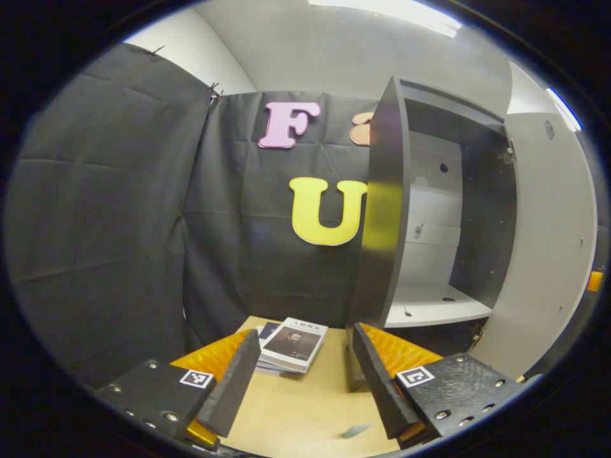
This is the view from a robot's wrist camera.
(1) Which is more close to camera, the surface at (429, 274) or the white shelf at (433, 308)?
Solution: The white shelf at (433, 308) is the nearer one.
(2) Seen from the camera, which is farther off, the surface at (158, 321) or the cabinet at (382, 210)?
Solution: Looks like the surface at (158, 321).
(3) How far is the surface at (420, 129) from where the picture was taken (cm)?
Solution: It's roughly 57.9cm from the lens.
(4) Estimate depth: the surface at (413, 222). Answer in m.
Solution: Looks like 0.654m.
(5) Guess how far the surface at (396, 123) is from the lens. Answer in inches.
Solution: The depth is 15.1in.
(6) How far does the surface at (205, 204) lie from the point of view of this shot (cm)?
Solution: 89.9cm, roughly.
